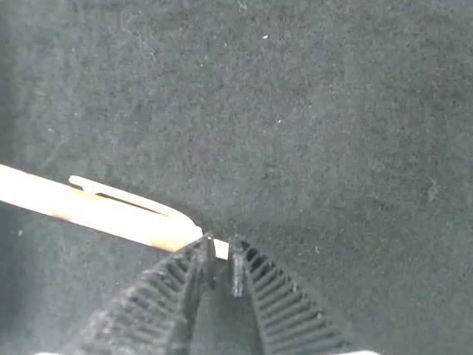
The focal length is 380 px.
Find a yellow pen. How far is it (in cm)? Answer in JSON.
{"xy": [88, 205], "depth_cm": 12.8}
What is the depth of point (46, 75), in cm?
13.2
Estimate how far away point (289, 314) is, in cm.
9.2
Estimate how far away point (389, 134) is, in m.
0.142
